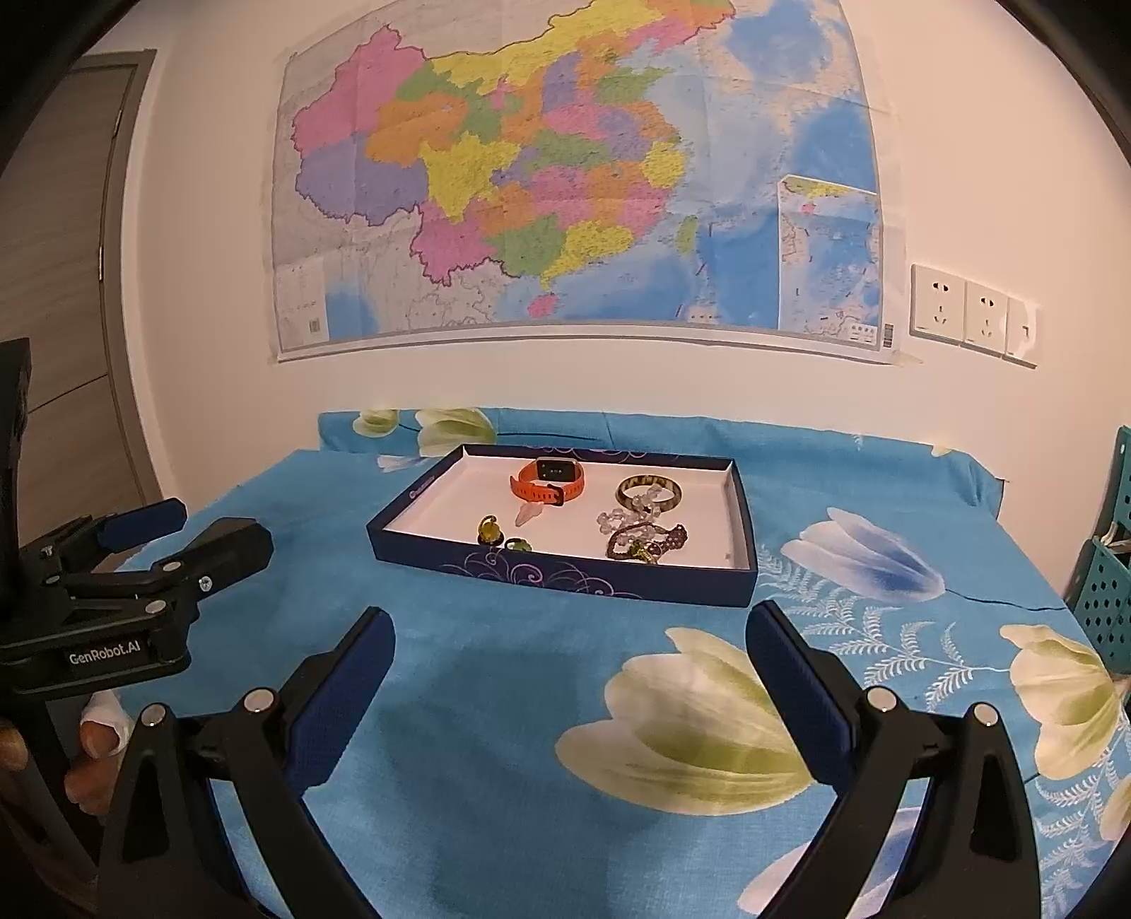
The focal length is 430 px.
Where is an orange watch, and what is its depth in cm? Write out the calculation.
Location: (551, 470)
Edges: (510, 482), (584, 482)
Apparent size = 584 − 510 = 74 px
Actual size ≈ 7.1 cm
Depth = focal length × actual size ÷ apparent size = 430 × 7.1 ÷ 74 = 41.3 cm
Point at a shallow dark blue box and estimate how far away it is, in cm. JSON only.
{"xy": [665, 582], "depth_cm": 27.5}
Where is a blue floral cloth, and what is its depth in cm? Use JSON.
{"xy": [551, 754], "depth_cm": 18.5}
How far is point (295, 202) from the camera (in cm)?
49.0
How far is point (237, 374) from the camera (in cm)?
67.5
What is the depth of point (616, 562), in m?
0.278
